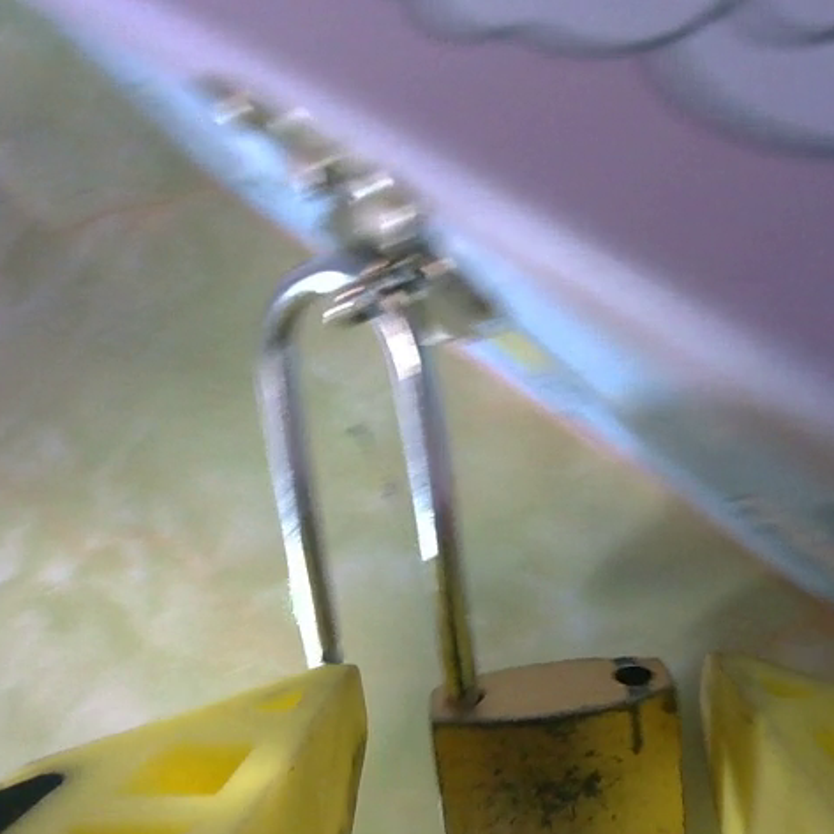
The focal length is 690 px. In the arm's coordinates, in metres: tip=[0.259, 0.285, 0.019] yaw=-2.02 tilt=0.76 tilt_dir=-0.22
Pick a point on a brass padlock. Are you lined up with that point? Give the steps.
Brass padlock: at (561, 750)
Where the gripper would land, going straight down: (530, 693)
Offset right in the picture: about 0.006 m
Offset up in the picture: about -0.005 m
Picture right, in the arm's axes = (cos(yaw), sin(yaw)) = (cos(-2.02), sin(-2.02)) = (-0.434, -0.901)
Picture up, in the arm's axes = (-sin(yaw), cos(yaw)) = (0.901, -0.434)
Move = offset right * picture right + offset up * picture up = 0.006 * (-0.434, -0.901) + (-0.005) * (0.901, -0.434) = (-0.007, -0.003) m
New position = tip + move = (0.259, 0.285) + (-0.007, -0.003) = (0.252, 0.282) m
Distance to move = sqrt((-0.007)^2 + (-0.003)^2) = 0.008 m
Lined up (within 0.02 m)? 0.008 < 0.02, so yes
